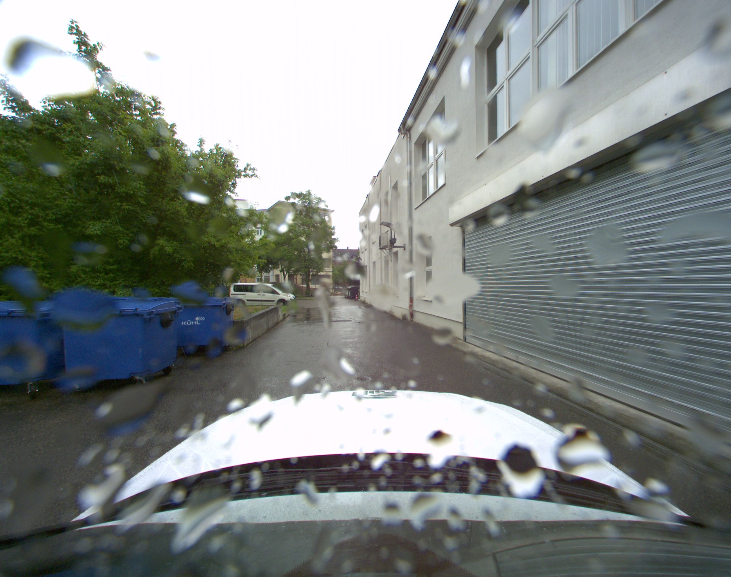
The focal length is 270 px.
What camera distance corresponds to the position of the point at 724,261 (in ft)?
8.70

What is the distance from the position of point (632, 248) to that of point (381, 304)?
14.3 m

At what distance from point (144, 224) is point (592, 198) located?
1059 centimetres

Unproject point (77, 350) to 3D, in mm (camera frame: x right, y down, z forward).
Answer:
(-4282, 909, 3990)

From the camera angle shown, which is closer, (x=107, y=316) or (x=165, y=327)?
(x=107, y=316)

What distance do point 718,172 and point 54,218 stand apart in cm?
1249

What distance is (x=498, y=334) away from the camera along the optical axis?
6.13 m

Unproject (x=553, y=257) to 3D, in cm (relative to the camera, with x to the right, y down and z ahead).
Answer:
(310, -49, 463)

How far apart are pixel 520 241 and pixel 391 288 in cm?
997

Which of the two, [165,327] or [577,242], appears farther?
[165,327]

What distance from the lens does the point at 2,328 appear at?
3.81 meters

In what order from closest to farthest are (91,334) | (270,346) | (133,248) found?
1. (91,334)
2. (270,346)
3. (133,248)

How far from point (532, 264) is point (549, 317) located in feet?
3.30

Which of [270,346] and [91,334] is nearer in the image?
[91,334]

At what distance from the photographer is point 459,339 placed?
7791 mm

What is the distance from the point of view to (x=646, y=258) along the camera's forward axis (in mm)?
3279

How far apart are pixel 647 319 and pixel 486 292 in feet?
10.6

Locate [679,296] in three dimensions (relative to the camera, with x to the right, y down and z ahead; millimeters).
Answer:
(3393, 100, 3008)

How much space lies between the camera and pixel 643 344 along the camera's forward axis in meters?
3.35

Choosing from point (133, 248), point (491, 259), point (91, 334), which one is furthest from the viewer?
point (133, 248)

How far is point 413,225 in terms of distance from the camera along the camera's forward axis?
11707 millimetres

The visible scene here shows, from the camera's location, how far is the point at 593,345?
13.0 ft

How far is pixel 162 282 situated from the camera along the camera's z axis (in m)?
9.37
